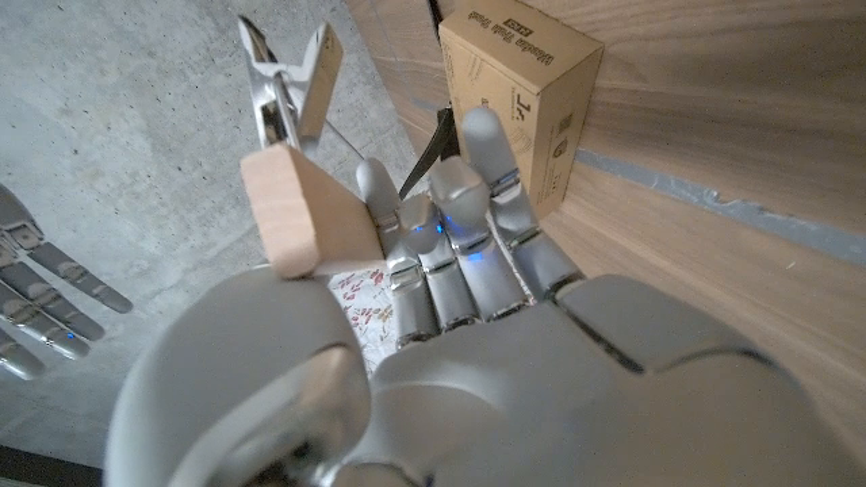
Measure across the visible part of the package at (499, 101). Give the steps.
True span: about 14.9 cm
Endpoints: (450, 88), (582, 123)
Span in pixels = sqrt((582 - 450)^2 + (123 - 88)^2) = 137 px
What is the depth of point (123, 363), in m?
0.969
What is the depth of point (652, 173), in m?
0.266
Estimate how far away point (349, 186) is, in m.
1.003
